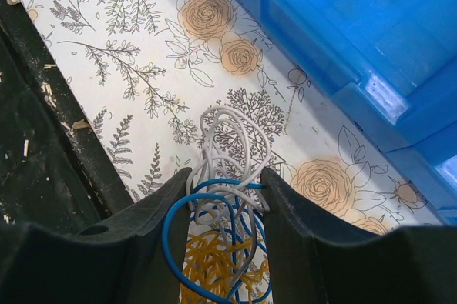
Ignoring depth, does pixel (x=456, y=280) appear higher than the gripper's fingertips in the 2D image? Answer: No.
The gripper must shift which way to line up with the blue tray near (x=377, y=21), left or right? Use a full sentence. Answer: In the photo, the blue tray near (x=377, y=21) is found to the right of the gripper.
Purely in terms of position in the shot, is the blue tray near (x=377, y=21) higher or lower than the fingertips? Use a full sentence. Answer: The blue tray near (x=377, y=21) is higher in the shot.
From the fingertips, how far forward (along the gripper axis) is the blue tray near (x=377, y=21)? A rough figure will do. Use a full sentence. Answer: For the fingertips to be even with the blue tray near (x=377, y=21), the arm must advance 11 cm.
